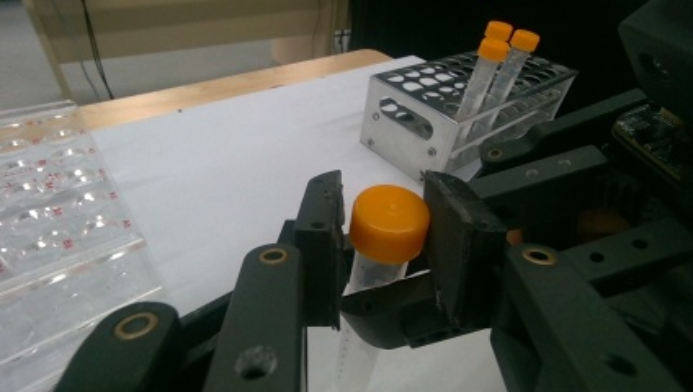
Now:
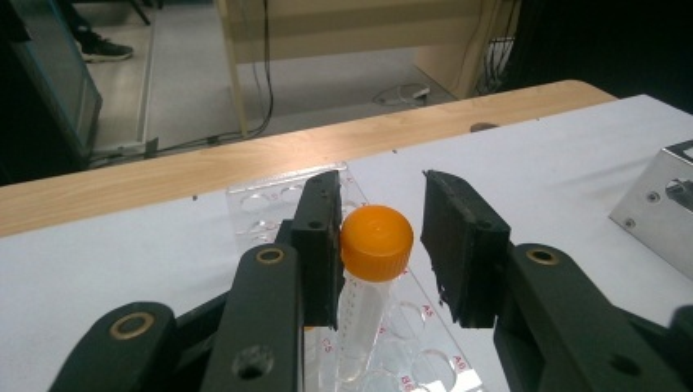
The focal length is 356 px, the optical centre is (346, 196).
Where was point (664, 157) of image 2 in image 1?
[373, 83]
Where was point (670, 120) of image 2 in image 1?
hidden
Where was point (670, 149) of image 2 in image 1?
[377, 76]
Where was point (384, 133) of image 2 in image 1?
[182, 100]
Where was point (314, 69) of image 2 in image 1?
[167, 69]
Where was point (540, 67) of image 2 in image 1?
hidden
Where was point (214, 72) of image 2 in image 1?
[40, 78]
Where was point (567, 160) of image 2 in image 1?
[339, 105]
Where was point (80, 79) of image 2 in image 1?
out of view
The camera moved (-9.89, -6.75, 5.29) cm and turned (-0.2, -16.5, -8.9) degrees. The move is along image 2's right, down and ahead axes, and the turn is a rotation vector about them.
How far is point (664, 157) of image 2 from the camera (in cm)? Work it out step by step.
Same point in image 1: (373, 83)
Lens distortion: small
Without the rotation = (373, 83) rotated by (0.2, 16.5, 8.9) degrees = (500, 87)
Shift in x = 500 − 664 = -164 px
Pixels from centre = 500 − 346 = 154 px
Depth = (focal length × move right − pixels from centre × move ahead) / shift = (356 × (-9.89) − 154 × 5.29) / (-164) = (-3520.84 − 814.66) / (-164) = -4335.5 / (-164) = 26.4 cm
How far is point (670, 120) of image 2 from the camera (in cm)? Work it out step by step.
Same point in image 1: hidden, so can't triangulate
Depth by eye ≈ 43.9 cm
